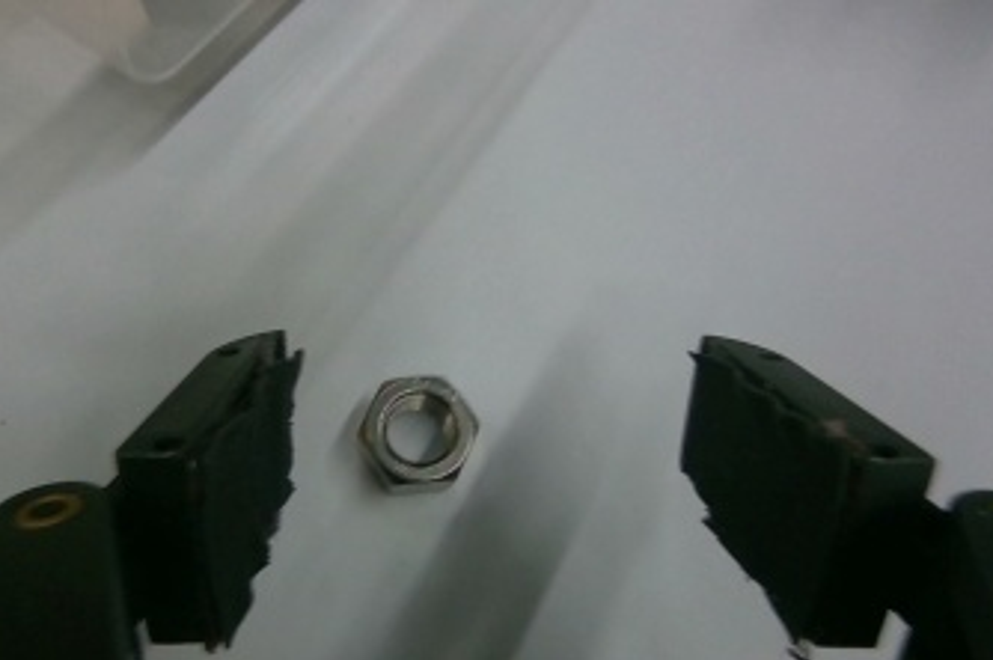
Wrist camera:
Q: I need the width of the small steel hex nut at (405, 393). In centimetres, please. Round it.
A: 2
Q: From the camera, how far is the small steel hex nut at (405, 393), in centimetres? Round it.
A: 13
